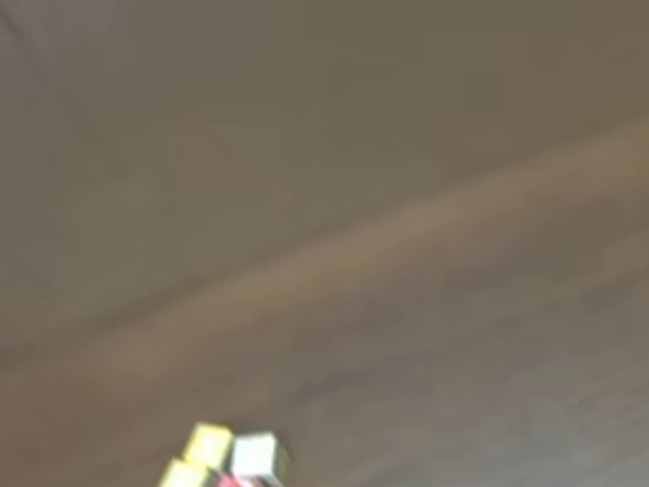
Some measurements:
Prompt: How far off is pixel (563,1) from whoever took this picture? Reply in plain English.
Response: It's about 61.0 centimeters away.

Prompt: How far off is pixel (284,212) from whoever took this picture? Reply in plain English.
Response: It's about 70.5 centimeters away.

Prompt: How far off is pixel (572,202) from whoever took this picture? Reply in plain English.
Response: It's about 64.6 centimeters away.

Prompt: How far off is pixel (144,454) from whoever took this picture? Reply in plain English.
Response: It's about 63.6 centimeters away.

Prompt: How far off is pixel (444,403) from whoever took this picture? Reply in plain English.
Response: It's about 56.5 centimeters away.

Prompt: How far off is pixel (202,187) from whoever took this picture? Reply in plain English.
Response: It's about 67.3 centimeters away.

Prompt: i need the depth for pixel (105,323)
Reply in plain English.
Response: The camera is 75.4 centimeters from pixel (105,323).

